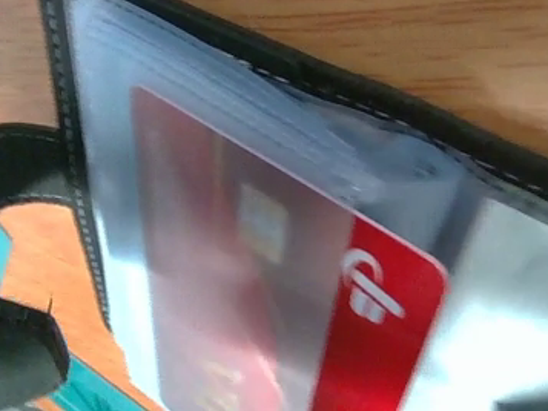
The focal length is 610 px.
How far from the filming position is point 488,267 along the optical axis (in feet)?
0.251

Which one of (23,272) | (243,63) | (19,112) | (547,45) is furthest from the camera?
(23,272)

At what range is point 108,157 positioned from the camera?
11.2cm

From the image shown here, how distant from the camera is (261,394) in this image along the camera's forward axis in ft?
0.354

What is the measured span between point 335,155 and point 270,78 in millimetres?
18

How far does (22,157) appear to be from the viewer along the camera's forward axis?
0.133 metres

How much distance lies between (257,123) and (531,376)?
1.99 inches

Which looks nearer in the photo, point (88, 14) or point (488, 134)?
point (488, 134)

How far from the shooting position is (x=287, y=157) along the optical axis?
7.7cm

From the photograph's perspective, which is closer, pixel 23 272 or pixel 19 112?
pixel 19 112

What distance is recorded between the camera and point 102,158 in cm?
11.4

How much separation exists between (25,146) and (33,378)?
0.052m

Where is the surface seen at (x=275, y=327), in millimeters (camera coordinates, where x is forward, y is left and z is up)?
(95, 0, -19)

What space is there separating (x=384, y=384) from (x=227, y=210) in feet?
0.110

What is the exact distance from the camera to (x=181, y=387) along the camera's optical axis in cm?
13.3

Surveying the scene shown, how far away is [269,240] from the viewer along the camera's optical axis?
0.282 ft

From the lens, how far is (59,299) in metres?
0.194

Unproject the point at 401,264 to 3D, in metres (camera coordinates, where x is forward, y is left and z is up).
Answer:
(0.070, -0.015, -0.007)

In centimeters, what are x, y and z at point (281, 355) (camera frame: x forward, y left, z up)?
(9.7, -0.1, -2.4)

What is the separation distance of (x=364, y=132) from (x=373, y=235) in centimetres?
1.4

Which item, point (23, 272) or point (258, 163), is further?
point (23, 272)

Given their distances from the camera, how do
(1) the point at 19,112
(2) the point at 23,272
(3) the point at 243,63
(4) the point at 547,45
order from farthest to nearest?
(2) the point at 23,272 → (1) the point at 19,112 → (3) the point at 243,63 → (4) the point at 547,45

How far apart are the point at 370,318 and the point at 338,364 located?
13 millimetres
